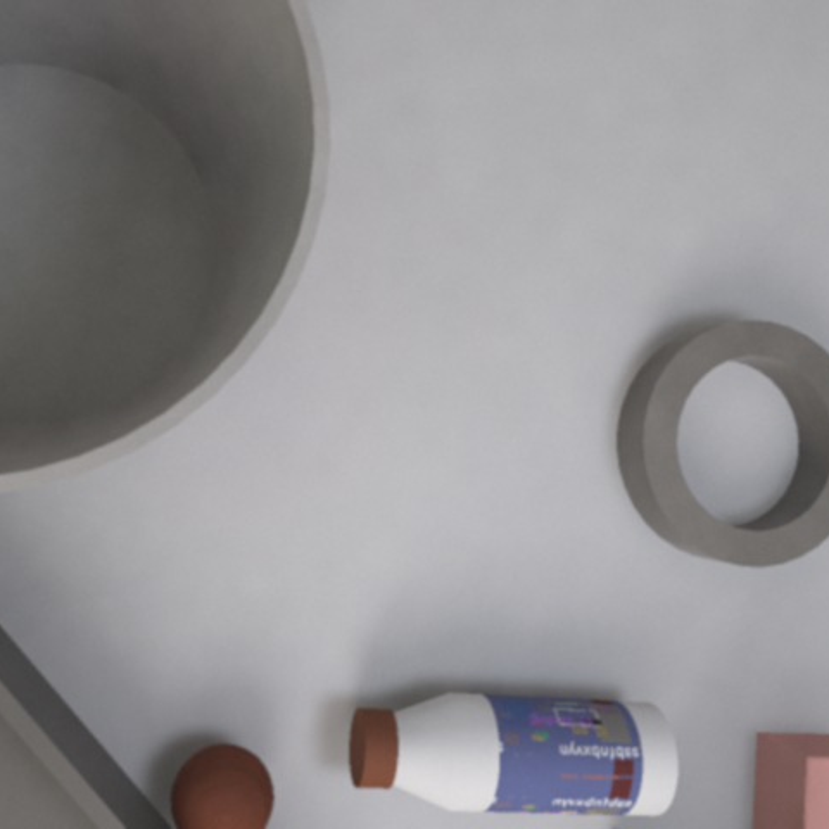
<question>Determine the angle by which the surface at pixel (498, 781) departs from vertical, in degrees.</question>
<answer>78</answer>
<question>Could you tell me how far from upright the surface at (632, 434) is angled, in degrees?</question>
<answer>0</answer>
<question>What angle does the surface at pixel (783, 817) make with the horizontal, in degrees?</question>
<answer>90</answer>
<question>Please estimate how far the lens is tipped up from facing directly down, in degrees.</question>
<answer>15</answer>
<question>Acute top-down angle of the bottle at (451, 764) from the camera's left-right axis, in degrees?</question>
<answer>5</answer>
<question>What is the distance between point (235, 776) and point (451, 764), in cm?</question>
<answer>8</answer>
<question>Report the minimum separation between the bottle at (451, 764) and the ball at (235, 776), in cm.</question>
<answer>3</answer>
